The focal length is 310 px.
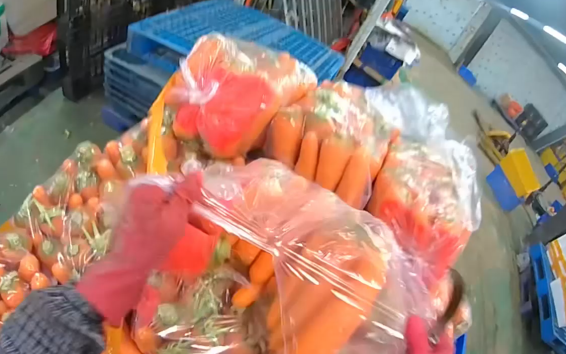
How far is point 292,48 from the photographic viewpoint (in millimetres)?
1872

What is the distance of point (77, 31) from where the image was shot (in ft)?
4.969

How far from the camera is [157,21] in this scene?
4.892 ft

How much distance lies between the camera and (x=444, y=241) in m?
0.536

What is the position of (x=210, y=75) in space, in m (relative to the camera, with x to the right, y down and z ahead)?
(-0.138, -0.208, 0.591)

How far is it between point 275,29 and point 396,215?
72.23 inches

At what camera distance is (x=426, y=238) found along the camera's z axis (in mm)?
575

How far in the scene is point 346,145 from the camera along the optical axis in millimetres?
640

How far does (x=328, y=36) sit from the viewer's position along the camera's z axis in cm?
306.7

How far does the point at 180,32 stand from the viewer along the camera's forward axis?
1.494 m

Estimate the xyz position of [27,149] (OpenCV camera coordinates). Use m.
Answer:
(-1.580, -0.240, 1.459)

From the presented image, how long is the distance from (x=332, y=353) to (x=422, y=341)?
0.113 metres

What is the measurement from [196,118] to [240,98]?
0.104 metres

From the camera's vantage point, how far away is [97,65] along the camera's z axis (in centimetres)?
198.2

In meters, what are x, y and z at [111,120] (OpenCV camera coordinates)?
(-1.029, -0.382, 1.676)
